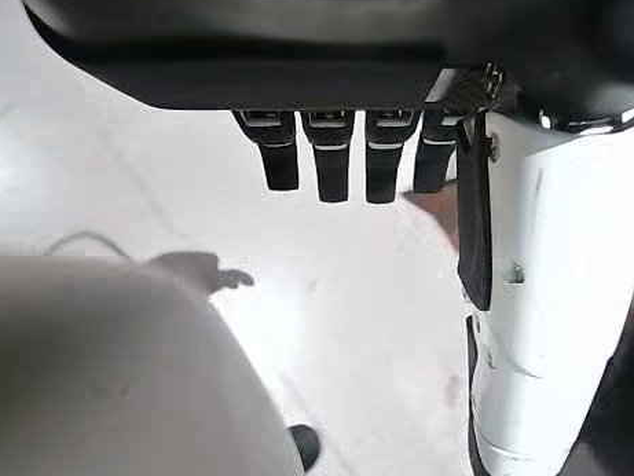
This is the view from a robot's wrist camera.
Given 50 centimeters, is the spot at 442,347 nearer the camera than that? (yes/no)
No
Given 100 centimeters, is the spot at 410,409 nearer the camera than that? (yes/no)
Yes
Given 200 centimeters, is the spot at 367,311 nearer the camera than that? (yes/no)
Yes
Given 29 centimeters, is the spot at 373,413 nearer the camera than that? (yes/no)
No
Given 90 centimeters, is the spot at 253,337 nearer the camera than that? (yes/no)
Yes
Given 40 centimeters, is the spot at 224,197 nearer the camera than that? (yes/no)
No
